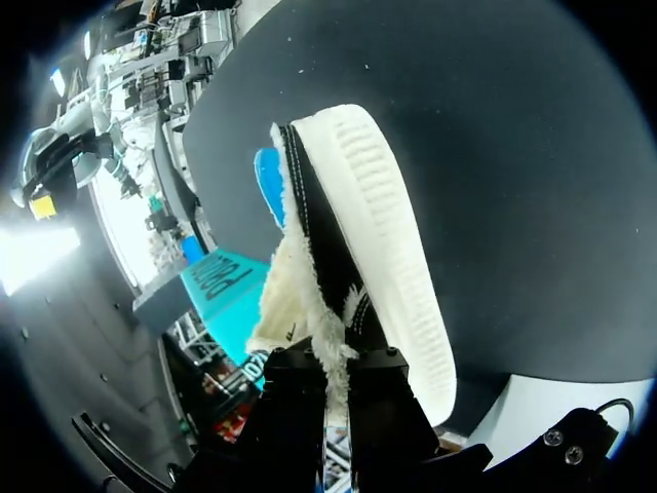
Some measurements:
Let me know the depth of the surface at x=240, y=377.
113 inches
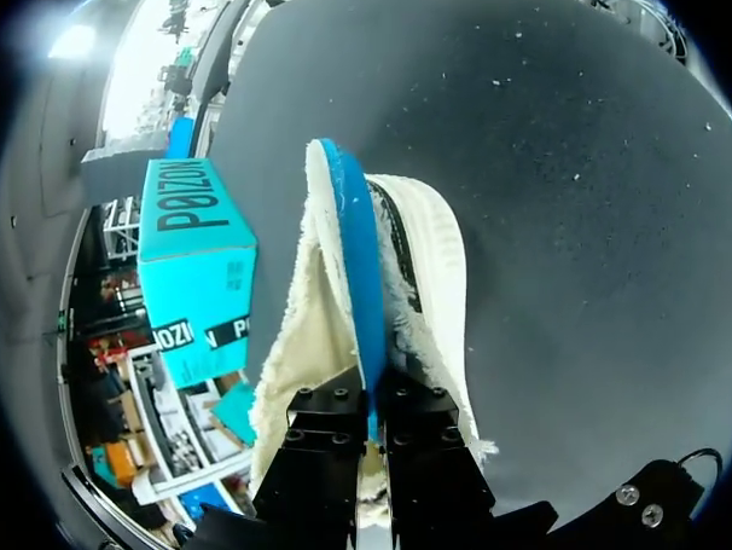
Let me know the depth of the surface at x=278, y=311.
11 inches
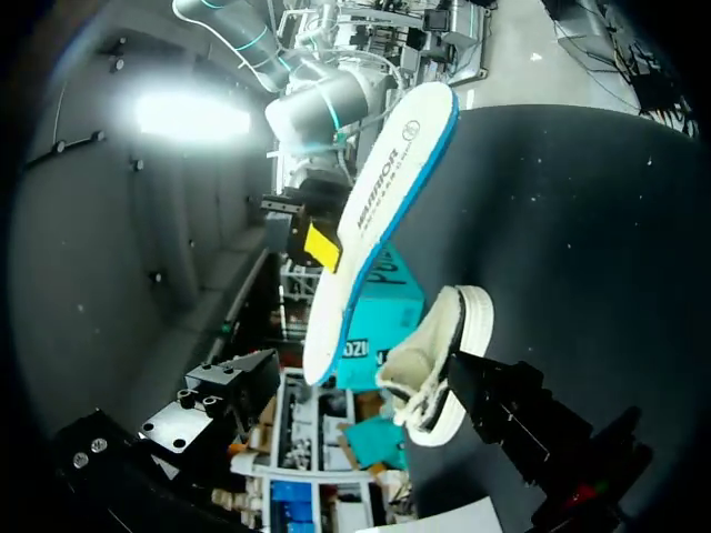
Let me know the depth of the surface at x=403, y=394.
11 inches
